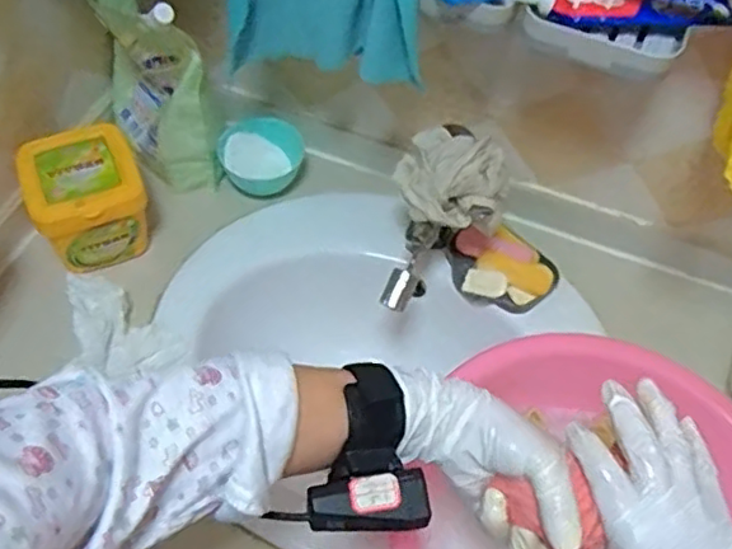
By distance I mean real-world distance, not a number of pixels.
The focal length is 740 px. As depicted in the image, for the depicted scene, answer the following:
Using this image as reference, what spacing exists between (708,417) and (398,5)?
433mm

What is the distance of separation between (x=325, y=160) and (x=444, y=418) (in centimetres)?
53.9

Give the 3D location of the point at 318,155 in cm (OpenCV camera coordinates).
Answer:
(-6.0, -14.7, 92.0)

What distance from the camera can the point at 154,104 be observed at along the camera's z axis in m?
0.901

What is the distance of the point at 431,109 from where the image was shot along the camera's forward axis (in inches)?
33.71

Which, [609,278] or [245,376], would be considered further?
[609,278]

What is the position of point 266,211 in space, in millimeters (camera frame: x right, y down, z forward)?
(-118, -74, 867)

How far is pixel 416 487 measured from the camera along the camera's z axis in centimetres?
42.8

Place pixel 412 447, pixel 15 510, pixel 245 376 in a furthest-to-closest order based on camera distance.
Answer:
pixel 412 447 > pixel 245 376 > pixel 15 510

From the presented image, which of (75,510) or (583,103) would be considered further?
(583,103)

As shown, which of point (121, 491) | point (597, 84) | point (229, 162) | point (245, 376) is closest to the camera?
point (121, 491)

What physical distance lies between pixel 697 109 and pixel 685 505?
1.447 feet

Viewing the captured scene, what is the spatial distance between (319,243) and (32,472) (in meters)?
0.561

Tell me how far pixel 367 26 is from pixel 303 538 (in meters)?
0.457

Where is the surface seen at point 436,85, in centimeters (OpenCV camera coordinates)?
(7.6, -20.5, 82.2)

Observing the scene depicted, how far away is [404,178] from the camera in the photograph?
0.726m

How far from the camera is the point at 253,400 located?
389 mm

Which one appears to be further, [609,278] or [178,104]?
[609,278]

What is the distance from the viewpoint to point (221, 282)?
0.820m

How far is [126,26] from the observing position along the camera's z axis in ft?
2.421

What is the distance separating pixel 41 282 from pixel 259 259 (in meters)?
0.275

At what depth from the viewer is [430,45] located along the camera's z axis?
0.772 m

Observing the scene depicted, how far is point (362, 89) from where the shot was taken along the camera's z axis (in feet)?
2.916
